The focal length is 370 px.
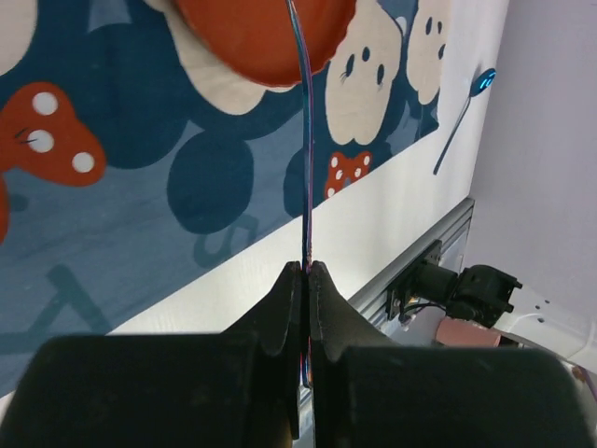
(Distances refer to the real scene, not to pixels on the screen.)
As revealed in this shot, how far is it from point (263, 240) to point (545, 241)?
0.72 meters

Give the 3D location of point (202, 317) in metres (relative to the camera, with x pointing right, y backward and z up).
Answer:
(-0.077, -0.277, -0.071)

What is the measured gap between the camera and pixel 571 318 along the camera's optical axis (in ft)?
1.66

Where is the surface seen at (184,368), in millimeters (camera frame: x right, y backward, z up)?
(-11, -33, -13)

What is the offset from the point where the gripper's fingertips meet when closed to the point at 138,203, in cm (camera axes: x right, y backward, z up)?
(-9.6, -6.0, 3.1)

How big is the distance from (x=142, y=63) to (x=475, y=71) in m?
0.58

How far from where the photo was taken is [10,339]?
0.18 m

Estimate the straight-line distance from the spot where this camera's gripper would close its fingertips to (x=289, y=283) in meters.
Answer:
0.03

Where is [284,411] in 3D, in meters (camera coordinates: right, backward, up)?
(-0.003, -0.062, -0.032)

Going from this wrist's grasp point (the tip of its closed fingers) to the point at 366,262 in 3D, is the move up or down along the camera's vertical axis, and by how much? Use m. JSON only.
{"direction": "down", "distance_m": 0.031}

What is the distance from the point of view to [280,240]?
325 mm

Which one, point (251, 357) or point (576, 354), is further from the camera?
point (576, 354)

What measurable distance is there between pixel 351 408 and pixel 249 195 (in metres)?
0.25

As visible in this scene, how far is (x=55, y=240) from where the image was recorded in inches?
7.10

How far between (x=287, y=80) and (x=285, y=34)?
1.23 inches

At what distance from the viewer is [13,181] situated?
160 mm

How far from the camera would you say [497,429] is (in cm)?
2.9

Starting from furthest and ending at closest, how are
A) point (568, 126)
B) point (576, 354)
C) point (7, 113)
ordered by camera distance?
point (568, 126) > point (576, 354) > point (7, 113)

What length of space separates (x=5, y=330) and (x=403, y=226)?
0.48 meters

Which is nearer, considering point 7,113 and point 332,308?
point 332,308

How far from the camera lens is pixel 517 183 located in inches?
30.11

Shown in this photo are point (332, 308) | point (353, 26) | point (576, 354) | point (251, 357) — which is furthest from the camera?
point (576, 354)

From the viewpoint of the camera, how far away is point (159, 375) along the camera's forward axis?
1.27 inches

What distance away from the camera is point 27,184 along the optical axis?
16.4 centimetres

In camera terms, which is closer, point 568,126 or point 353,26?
point 353,26

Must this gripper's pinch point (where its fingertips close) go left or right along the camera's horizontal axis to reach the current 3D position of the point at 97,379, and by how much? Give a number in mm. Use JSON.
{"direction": "left", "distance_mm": 19}

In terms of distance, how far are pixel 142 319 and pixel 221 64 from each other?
0.17m
